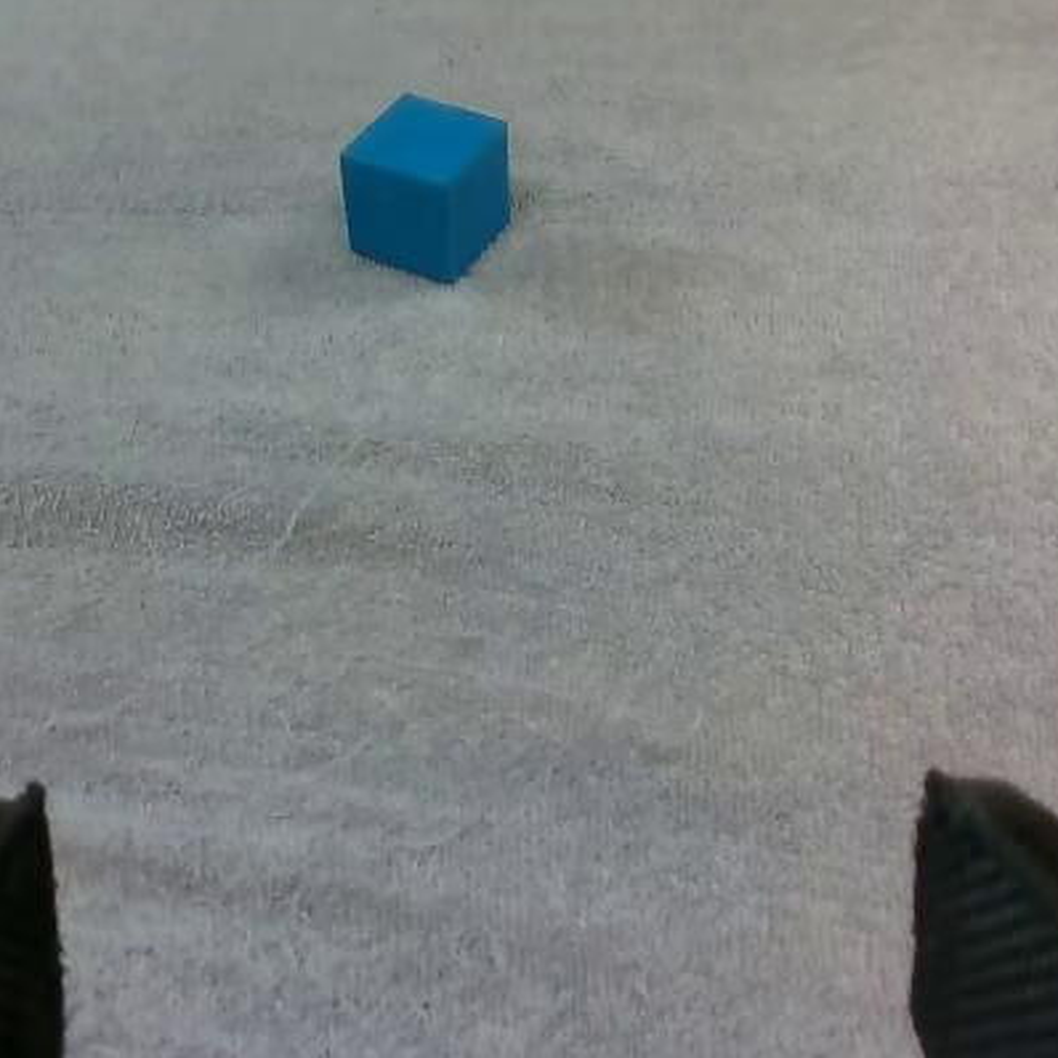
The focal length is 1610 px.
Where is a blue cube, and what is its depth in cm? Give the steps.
Location: (423, 174)
Edges: (398, 267), (451, 108)
Apparent size = √((451 - 398)² + (267 - 108)²) = 168 px
Actual size ≈ 5.4 cm
Depth = focal length · actual size / apparent size = 1610 · 5.4 / 168 = 51.8 cm
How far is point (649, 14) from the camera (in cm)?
63.0
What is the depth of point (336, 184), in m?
0.570
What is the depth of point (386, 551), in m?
0.441
